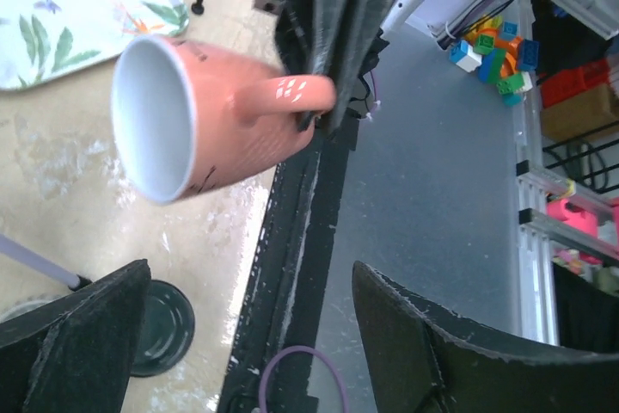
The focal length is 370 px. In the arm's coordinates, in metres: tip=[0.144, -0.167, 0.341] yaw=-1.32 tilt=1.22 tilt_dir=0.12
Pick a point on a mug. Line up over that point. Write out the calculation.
Mug: at (205, 103)
Where the gripper would land: (172, 317)
Gap right in the picture ≈ -0.024 m, ignoring height (the point only appears right of the landing spot because of the viewpoint)
Gap up in the picture ≈ 0.066 m
Picture right, in the arm's axes = (cos(yaw), sin(yaw)) = (cos(-1.32), sin(-1.32)) = (0.248, -0.969)
Picture up, in the arm's axes = (-sin(yaw), cos(yaw)) = (0.969, 0.248)
Move = gap right * picture right + gap up * picture up = -0.024 * (0.248, -0.969) + 0.066 * (0.969, 0.248) = (0.058, 0.040) m
Goal = tip + move = (0.144, -0.167) + (0.058, 0.040) = (0.202, -0.127) m
Distance to move = sqrt(0.058^2 + 0.040^2) = 0.070 m
Lined up to begin with (within 0.02 m)? 0.070 >= 0.02, so no
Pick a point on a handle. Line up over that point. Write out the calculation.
Handle: at (303, 92)
Where the gripper would land: (172, 317)
Gap right in the picture ≈ 0.012 m
Gap up in the picture ≈ 0.068 m
Picture right, in the arm's axes = (cos(yaw), sin(yaw)) = (cos(-1.32), sin(-1.32)) = (0.248, -0.969)
Picture up, in the arm's axes = (-sin(yaw), cos(yaw)) = (0.969, 0.248)
Move = gap right * picture right + gap up * picture up = 0.012 * (0.248, -0.969) + 0.068 * (0.969, 0.248) = (0.069, 0.005) m
Goal = tip + move = (0.144, -0.167) + (0.069, 0.005) = (0.213, -0.162) m
Distance to move = sqrt(0.069^2 + 0.005^2) = 0.069 m
Lined up to begin with (within 0.02 m)? 0.069 >= 0.02, so no
